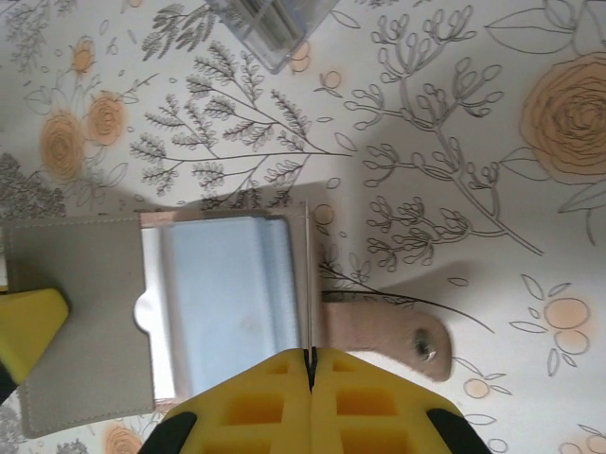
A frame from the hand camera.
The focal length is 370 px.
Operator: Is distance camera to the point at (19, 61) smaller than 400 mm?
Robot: yep
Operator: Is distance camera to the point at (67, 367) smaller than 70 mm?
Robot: nope
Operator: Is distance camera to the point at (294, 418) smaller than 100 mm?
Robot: yep
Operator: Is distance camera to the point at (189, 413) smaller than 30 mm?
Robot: nope
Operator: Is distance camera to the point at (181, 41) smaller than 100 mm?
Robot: nope
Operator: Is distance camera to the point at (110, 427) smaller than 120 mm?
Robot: nope
